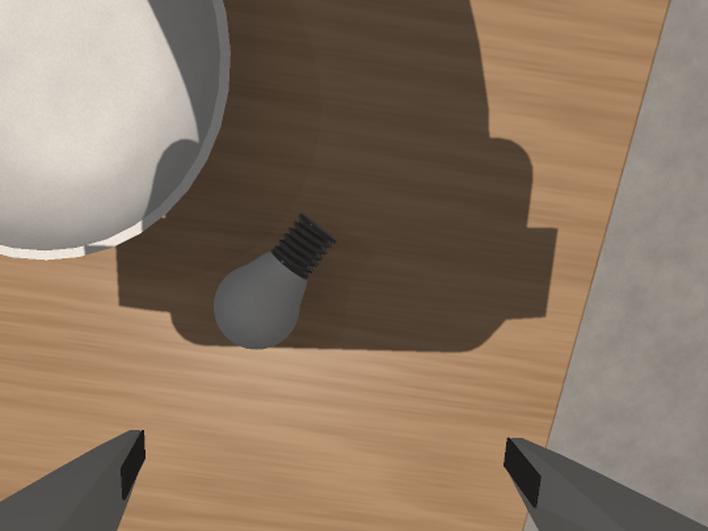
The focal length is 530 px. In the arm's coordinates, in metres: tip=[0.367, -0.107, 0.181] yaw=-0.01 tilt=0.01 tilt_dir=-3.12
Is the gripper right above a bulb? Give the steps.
Bulb: pixel (270, 289)
Going straight down, the gripper lands at: (313, 334)
Gap right in the picture ≈ -0.015 m
Gap up in the picture ≈ 0.024 m
Picture right, in the arm's axes = (cos(yaw), sin(yaw)) = (cos(-0.01), sin(-0.01)) = (1.000, -0.010)
Picture up, in the arm's axes = (-sin(yaw), cos(yaw)) = (0.010, 1.000)
Move = gap right * picture right + gap up * picture up = -0.015 * (1.000, -0.010) + 0.024 * (0.010, 1.000) = (-0.015, 0.024) m
Target = tip + move = (0.367, -0.107) + (-0.015, 0.024) = (0.352, -0.083) m
Distance to move = sqrt((-0.015)^2 + 0.024^2) = 0.028 m
Lined up (within 0.02 m)? 0.028 >= 0.02, so no
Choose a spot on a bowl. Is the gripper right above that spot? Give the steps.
Bowl: pixel (43, 104)
Going straight down, the gripper lands at: (313, 334)
Gap right in the picture ≈ -0.098 m
Gap up in the picture ≈ 0.083 m
Picture right, in the arm's axes = (cos(yaw), sin(yaw)) = (cos(-0.01), sin(-0.01)) = (1.000, -0.010)
Picture up, in the arm's axes = (-sin(yaw), cos(yaw)) = (0.010, 1.000)
Move = gap right * picture right + gap up * picture up = -0.098 * (1.000, -0.010) + 0.083 * (0.010, 1.000) = (-0.097, 0.084) m
Target = tip + move = (0.367, -0.107) + (-0.097, 0.084) = (0.270, -0.023) m
Distance to move = sqrt((-0.097)^2 + 0.084^2) = 0.128 m
Lined up (within 0.02 m)? 0.128 >= 0.02, so no
